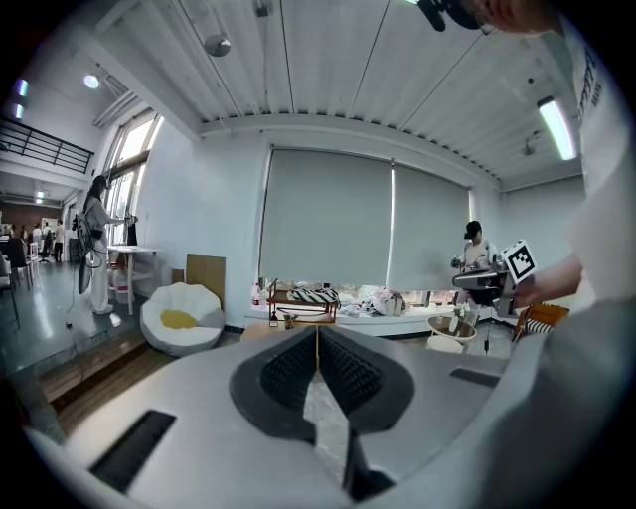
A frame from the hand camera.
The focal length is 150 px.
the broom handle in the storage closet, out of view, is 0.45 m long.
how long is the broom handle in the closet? the broom handle is 0.45 m long.
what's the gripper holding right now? it doesn't look like it's holding anything, the dark jaws are just closed together.
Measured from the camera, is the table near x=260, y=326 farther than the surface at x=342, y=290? No
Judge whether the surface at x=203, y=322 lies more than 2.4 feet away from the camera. Yes
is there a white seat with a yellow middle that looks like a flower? yes, there's one on the left near the wall.
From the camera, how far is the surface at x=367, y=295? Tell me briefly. In this image, the depth of the surface at x=367, y=295 is roughly 6.8 feet.
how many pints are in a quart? two pints
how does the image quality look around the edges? it's a fisheye view, so the edges are warped and the corners go dark.
